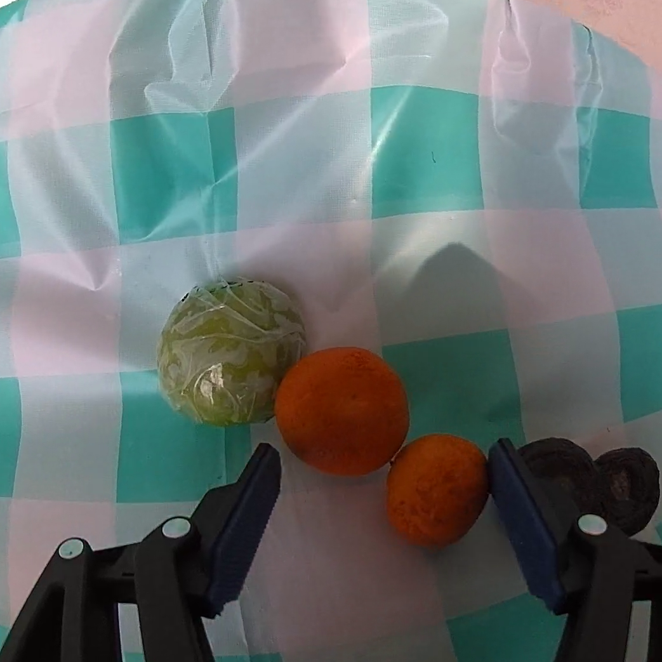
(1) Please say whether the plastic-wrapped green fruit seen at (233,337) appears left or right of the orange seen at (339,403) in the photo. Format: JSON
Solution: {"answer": "left"}
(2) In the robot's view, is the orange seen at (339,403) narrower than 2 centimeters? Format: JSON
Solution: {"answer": false}
